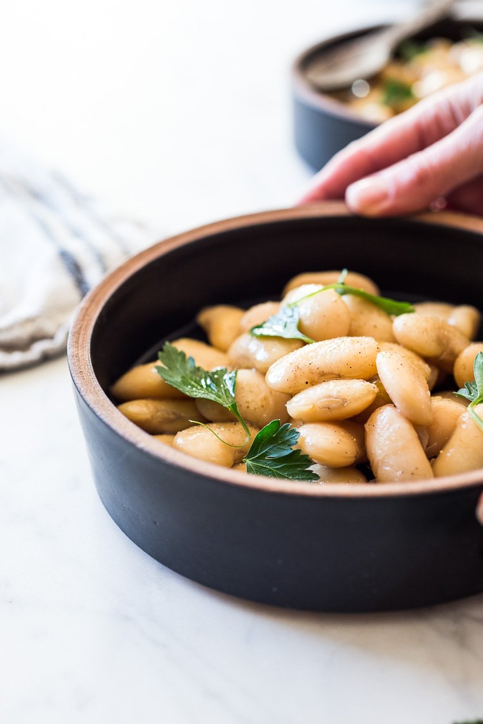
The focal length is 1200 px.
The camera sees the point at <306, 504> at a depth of 29.5 cm.
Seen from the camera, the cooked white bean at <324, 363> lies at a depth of 33.7 cm.
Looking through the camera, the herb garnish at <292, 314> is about 36.5 cm away.
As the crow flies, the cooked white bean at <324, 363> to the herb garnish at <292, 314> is 3.3 cm.
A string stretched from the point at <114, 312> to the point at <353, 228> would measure 9.4 cm.
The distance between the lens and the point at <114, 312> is 37.4 cm.
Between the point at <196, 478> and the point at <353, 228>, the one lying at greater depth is the point at <353, 228>.
